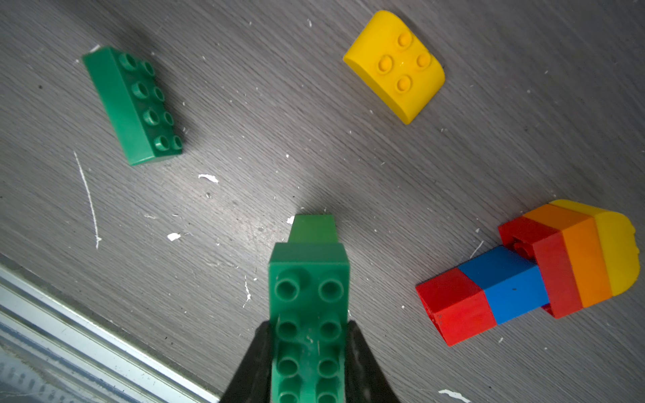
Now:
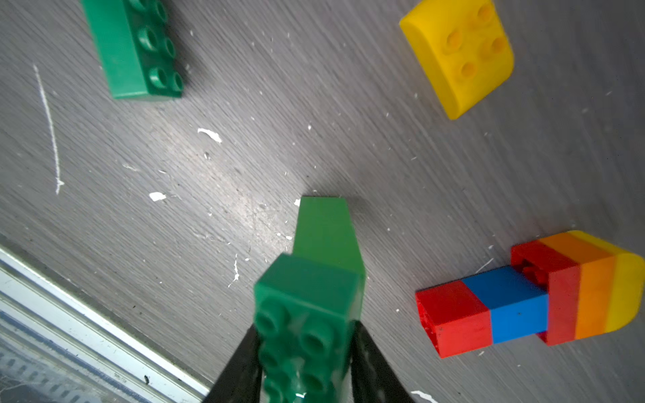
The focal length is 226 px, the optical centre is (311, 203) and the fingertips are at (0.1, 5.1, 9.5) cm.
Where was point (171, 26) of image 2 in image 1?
[168, 102]
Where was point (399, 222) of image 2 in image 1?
[384, 222]
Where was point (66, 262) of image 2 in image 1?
[108, 305]
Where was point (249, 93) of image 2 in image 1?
[234, 139]
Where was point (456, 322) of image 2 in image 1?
[452, 307]
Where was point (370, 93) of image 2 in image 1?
[331, 118]
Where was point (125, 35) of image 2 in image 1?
[133, 118]
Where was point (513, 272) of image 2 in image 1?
[506, 251]
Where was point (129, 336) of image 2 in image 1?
[165, 366]
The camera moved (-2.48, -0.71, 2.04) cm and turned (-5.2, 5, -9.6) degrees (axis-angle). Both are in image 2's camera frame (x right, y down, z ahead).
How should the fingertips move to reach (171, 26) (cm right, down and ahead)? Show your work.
Match in image 1: (168, 102)
Lens distortion: small
With the camera's turn undone = (168, 102) rotated by (5.2, -5, 9.6) degrees = (153, 42)
Shift in x = 153 - 171 = -18 px
Pixels from centre = 153 - 311 = -158 px
Depth = (focal length * move right - pixels from centre * move ahead) / shift = (226 * (-2.48) - (-158) * 2.04) / (-18) = (-560.48 - (-322.32)) / (-18) = -238.16 / (-18) = 13.2 cm
Right of the camera ≈ -8.2 cm
Down from the camera ≈ -9.7 cm
Offset = (right, down, depth) - fingertips = (-8.2, -9.7, 13.2) - (0.1, 5.1, 9.5) = (-8.3, -14.8, 3.7) cm
Would the fingertips close on that exact spot? no
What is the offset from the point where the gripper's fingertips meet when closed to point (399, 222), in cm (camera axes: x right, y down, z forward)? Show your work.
Match in image 1: (384, 222)
Lens distortion: small
With the camera's turn undone = (384, 222) rotated by (5.2, -5, 9.6) degrees = (360, 211)
Shift in x = 360 - 399 = -39 px
Pixels from centre = 360 - 311 = 49 px
Depth = (focal length * move right - pixels from centre * move ahead) / shift = (226 * (-2.48) - 49 * 2.04) / (-39) = (-560.48 - 99.96) / (-39) = -660.44 / (-39) = 16.9 cm
Right of the camera = (x - centre x) * depth / focal length = (399 - 311) * 16.9 / 226 = 6.6 cm
Down from the camera = (y - centre y) * depth / focal length = (222 - 203) * 16.9 / 226 = 1.4 cm
Offset = (right, down, depth) - fingertips = (6.6, 1.4, 16.9) - (0.1, 5.1, 9.5) = (6.5, -3.7, 7.4) cm
Would the fingertips close on that exact spot? no
